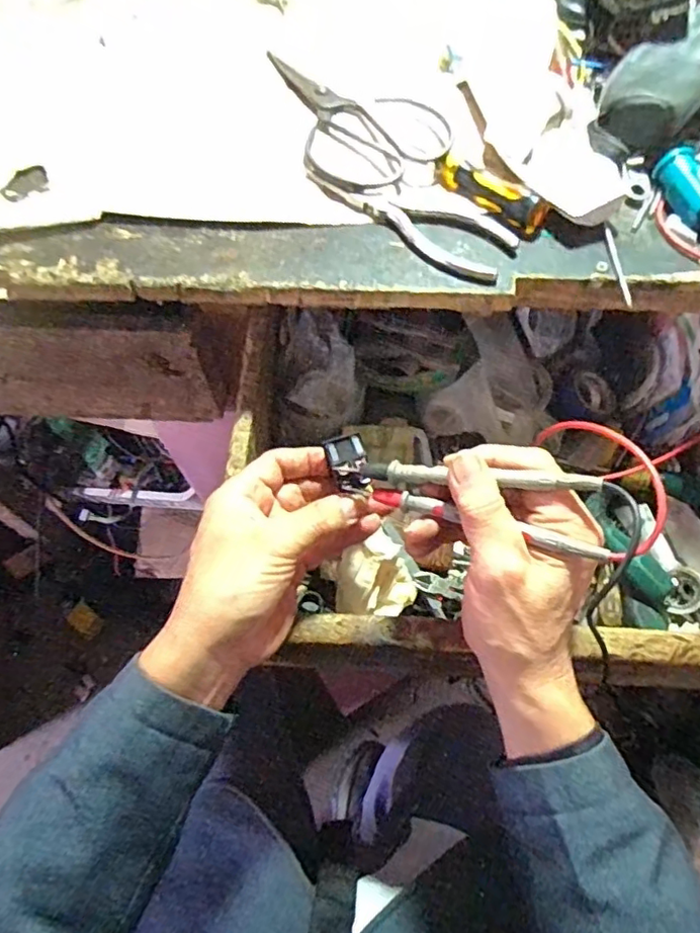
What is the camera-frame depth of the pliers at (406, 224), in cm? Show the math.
Edge pixels: (310, 180), (516, 249)
Physical span parallel to the image plane: about 14.7 cm
Apparent span = sqrt((516 - 310)^2 + (249 - 180)^2) = 217 px
Focal length: about 610 px
Depth = focal length * physical span / apparent span = 610 * 14.7 / 217 = 41.3 cm
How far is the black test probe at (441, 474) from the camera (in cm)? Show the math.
Edge pixels: (362, 474), (602, 480)
Physical span parallel to the image plane: about 12.9 cm
Apparent span = sqrt((602 - 362)^2 + (480 - 474)^2) = 240 px
Depth = focal length * physical span / apparent span = 610 * 12.9 / 240 = 32.8 cm
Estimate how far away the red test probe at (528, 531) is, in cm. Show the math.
Edge pixels: (371, 492), (611, 558)
Physical span parallel to the image plane: about 13.3 cm
Apparent span = sqrt((611 - 371)^2 + (558 - 492)^2) = 249 px
Depth = focal length * physical span / apparent span = 610 * 13.3 / 249 = 32.6 cm
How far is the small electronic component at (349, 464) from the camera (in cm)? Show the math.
Edge pixels: (340, 436), (354, 494)
Physical span parallel to the image plane: about 3.6 cm
Apparent span = sqrt((354 - 340)^2 + (494 - 436)^2) = 60 px
Depth = focal length * physical span / apparent span = 610 * 3.6 / 60 = 36.6 cm
